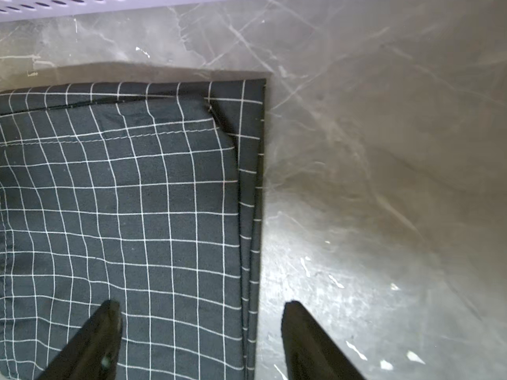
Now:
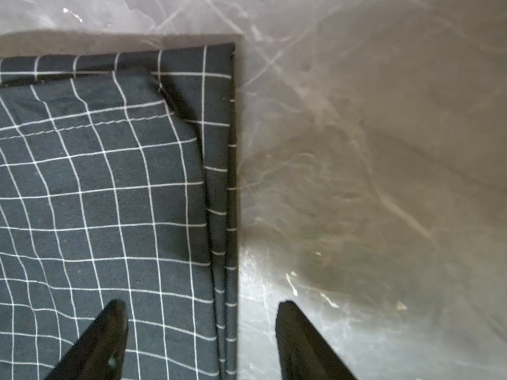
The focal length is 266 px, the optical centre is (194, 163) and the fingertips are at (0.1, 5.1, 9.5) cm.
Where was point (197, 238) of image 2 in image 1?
[230, 224]
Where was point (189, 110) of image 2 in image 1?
[230, 126]
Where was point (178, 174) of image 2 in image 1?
[218, 174]
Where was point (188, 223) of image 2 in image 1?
[224, 212]
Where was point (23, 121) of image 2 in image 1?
[105, 129]
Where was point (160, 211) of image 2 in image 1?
[201, 202]
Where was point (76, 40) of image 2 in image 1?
[144, 71]
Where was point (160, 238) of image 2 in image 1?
[200, 224]
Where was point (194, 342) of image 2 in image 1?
[223, 311]
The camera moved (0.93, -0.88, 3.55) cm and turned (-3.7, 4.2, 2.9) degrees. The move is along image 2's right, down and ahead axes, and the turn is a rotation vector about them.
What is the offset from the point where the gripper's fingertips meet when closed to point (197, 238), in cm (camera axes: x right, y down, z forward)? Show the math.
Same point in image 1: (230, 224)
Lens distortion: small
Corrected for the turn = (230, 224) rotated by (3.7, -4.2, -2.9) degrees = (213, 204)
Parallax in y = 204 - 238 = -34 px
Pixels from centre = 204 - 163 = 41 px
Depth = (focal length · move down - pixels from centre · move ahead) / parallax = (266 · (-0.88) - 41 · 3.55) / (-34) = (-234.08 - 145.55) / (-34) = -379.63 / (-34) = 11.2 cm
Right of the camera ≈ 0.1 cm
Down from the camera ≈ 3.0 cm
Offset = (right, down, depth) - fingertips = (0.1, 3.0, 11.2) - (0.1, 5.1, 9.5) = (0.0, -2.1, 1.7) cm
Between the fingers? no
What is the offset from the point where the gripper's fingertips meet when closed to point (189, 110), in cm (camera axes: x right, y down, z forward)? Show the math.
Same point in image 1: (230, 126)
Lens distortion: small
Corrected for the turn = (230, 126) rotated by (3.7, -4.2, -2.9) degrees = (208, 107)
Parallax in x = 208 - 189 = 19 px
Pixels from centre = 208 - 194 = 14 px
Depth = (focal length · move right - pixels from centre · move ahead) / parallax = (266 · 0.93 - 14 · 3.55) / 19 = (247.38 - 49.7) / 19 = 197.68 / 19 = 10.4 cm
Right of the camera ≈ -0.2 cm
Down from the camera ≈ -1.9 cm
Offset = (right, down, depth) - fingertips = (-0.2, -1.9, 10.4) - (0.1, 5.1, 9.5) = (-0.3, -7.0, 0.9) cm
Between the fingers? no
